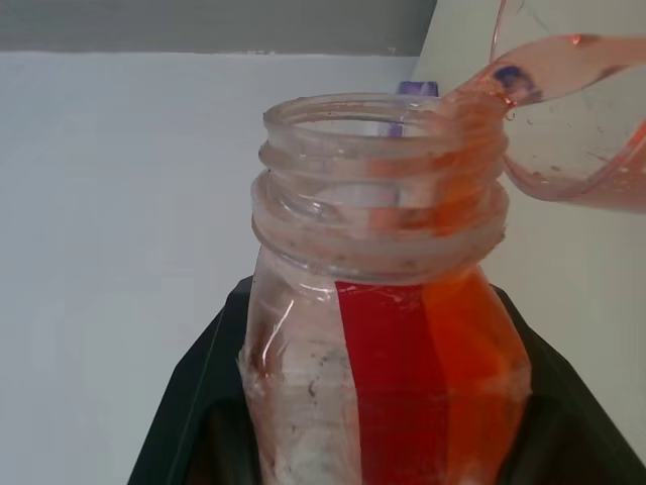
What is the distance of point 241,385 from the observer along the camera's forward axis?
63 millimetres

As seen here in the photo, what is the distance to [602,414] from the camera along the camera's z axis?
66mm

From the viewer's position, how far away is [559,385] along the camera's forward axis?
0.224 feet

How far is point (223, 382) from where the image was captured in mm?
63

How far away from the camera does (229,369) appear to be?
6.5 centimetres

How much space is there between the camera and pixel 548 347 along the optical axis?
0.08 meters

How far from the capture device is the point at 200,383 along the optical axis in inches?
2.51

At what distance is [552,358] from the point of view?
0.07m
